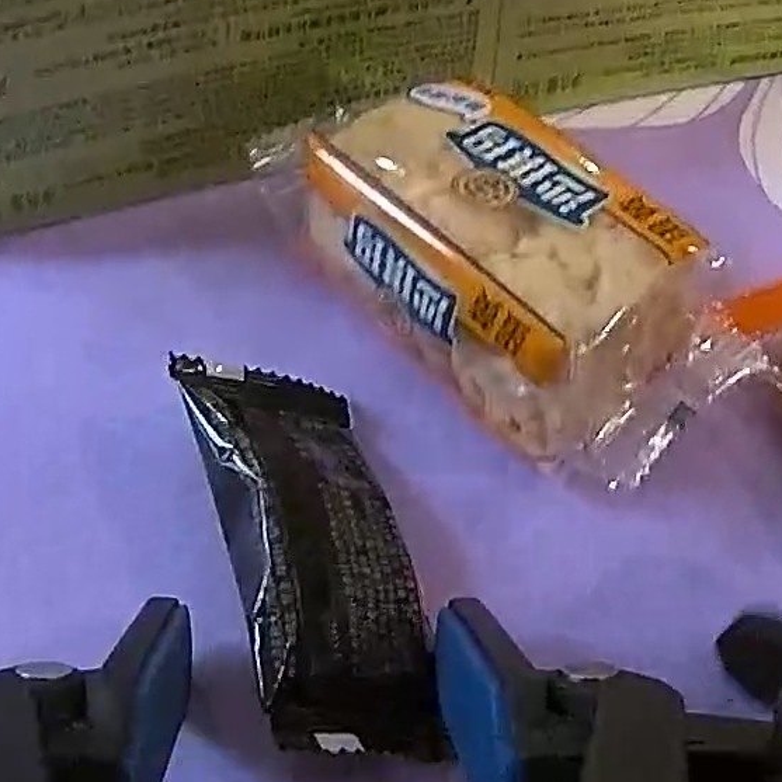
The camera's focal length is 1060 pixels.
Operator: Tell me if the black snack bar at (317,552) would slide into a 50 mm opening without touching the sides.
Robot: yes
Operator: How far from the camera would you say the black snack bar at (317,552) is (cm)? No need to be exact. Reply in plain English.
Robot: From where the picture was taken, the black snack bar at (317,552) is about 15 cm away.
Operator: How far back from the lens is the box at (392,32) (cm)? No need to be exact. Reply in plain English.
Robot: In this image, the depth of the box at (392,32) is roughly 22 cm.
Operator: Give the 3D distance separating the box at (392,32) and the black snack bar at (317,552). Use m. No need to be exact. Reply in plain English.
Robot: The black snack bar at (317,552) lies at a distance from the box at (392,32) of about 0.13 m.
